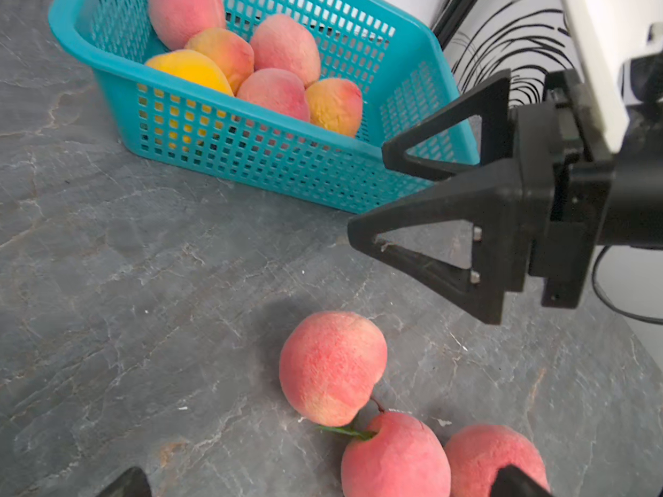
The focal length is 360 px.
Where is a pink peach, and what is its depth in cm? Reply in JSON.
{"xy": [285, 46], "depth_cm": 37.4}
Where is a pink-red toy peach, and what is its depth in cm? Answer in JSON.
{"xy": [185, 2], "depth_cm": 34.5}
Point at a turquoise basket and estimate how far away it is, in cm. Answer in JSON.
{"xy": [189, 126], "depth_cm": 28.1}
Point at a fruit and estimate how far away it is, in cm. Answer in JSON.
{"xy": [395, 472], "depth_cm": 22.2}
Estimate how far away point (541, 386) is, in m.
0.41
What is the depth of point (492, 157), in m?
0.21
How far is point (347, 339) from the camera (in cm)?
24.3
